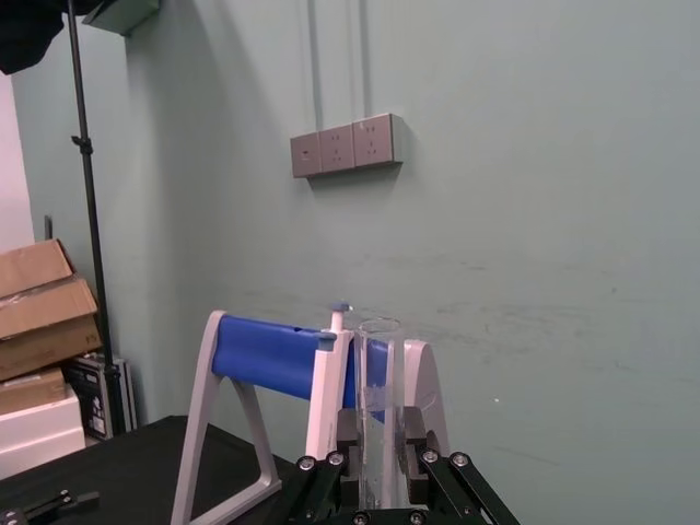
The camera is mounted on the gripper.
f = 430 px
Operator: camera to the point at [50, 116] distance pls
Answer in cm.
Robot: 197.3 cm
Operator: Give the depth of the test tube relative to the camera. Answer in cm.
Robot: 15.1 cm
Operator: Could you estimate how far the point at [200, 59] is from the camera (cm)?
Robot: 118.5 cm
